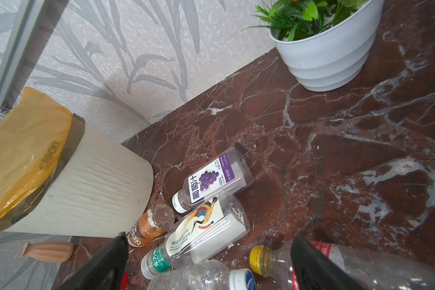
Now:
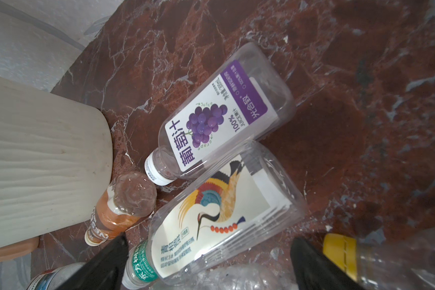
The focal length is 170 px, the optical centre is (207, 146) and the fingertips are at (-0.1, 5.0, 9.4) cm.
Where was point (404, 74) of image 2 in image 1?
[297, 172]
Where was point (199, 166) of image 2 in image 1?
[201, 201]
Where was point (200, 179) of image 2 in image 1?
[199, 205]
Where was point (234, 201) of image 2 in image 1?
[211, 214]
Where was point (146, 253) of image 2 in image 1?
[162, 247]
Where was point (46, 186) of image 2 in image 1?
[113, 201]
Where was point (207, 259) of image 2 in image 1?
[193, 244]
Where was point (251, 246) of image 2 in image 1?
[219, 245]
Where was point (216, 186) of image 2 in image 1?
[205, 208]
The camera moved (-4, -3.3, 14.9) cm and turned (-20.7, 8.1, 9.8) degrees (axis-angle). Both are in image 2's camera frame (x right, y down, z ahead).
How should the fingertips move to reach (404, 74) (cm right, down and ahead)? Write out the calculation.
In image 1: (297, 172)
Lens distortion: small
Without the rotation = (297, 172) rotated by (20.7, -8.1, -9.8) degrees = (268, 97)
Shift in x = 268 - 404 = -136 px
Pixels from centre = 268 - 207 = 61 px
Depth = (focal length * move right - pixels from centre * move ahead) / shift = (170 * (-4) - 61 * 14.9) / (-136) = (-680 - 908.9) / (-136) = -1588.9 / (-136) = 11.7 cm
Right of the camera ≈ 13.6 cm
Down from the camera ≈ -4.7 cm
From the fingertips = (right, down, depth) - fingertips = (13.6, -4.7, 11.7) - (-0.1, 5.0, 9.4) = (13.7, -9.7, 2.3) cm
Between the fingers? no
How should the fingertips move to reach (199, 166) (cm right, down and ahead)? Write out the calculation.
In image 1: (201, 201)
Lens distortion: small, but non-square pixels can throw off triangulation
Estimated depth ≈ 15.7 cm
Right of the camera ≈ -0.7 cm
Down from the camera ≈ 1.7 cm
From the fingertips = (right, down, depth) - fingertips = (-0.7, 1.7, 15.7) - (-0.1, 5.0, 9.4) = (-0.6, -3.3, 6.3) cm
Between the fingers? no
